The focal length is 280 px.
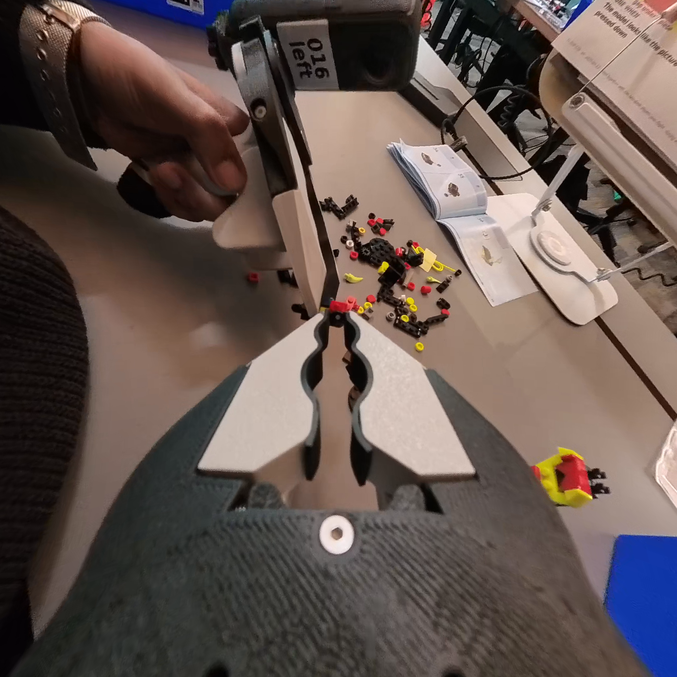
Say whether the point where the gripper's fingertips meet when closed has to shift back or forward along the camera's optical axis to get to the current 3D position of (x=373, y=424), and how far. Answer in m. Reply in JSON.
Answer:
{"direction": "back", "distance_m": 0.078}

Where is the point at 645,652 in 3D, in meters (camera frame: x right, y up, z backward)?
(0.198, -0.203, -0.184)

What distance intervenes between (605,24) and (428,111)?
0.795 ft

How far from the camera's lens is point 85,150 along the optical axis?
0.584ft

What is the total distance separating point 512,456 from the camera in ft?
0.222

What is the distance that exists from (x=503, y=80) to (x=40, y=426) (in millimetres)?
2504

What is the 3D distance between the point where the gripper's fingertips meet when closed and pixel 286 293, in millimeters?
105

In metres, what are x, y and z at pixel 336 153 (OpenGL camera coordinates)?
(-0.002, 0.230, -0.354)

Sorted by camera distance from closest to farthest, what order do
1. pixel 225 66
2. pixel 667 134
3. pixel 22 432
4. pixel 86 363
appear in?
1. pixel 22 432
2. pixel 86 363
3. pixel 225 66
4. pixel 667 134

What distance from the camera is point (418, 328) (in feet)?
0.896

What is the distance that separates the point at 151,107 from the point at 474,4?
7.588 ft

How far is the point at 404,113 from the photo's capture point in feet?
1.525

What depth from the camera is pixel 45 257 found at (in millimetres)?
155

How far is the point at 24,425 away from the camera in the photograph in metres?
0.130

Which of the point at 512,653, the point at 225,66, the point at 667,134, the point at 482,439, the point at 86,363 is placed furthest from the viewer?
the point at 667,134

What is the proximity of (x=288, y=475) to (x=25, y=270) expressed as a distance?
0.177m

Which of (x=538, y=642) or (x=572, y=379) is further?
(x=572, y=379)

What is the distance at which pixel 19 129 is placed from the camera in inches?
8.81

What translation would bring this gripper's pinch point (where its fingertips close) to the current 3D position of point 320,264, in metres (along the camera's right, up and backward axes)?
(-0.010, 0.026, -0.005)

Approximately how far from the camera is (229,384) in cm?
8.7

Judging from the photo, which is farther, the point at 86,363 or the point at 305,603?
the point at 86,363

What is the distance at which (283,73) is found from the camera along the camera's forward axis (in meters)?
0.165

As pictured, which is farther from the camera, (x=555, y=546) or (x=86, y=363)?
(x=86, y=363)

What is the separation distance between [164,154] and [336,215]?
0.553ft

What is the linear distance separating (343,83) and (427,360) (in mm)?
219

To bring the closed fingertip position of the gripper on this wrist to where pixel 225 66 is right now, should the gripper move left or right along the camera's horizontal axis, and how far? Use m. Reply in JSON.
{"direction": "left", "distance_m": 0.075}

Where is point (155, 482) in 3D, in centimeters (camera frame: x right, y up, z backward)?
(-4.0, -3.1, -6.1)
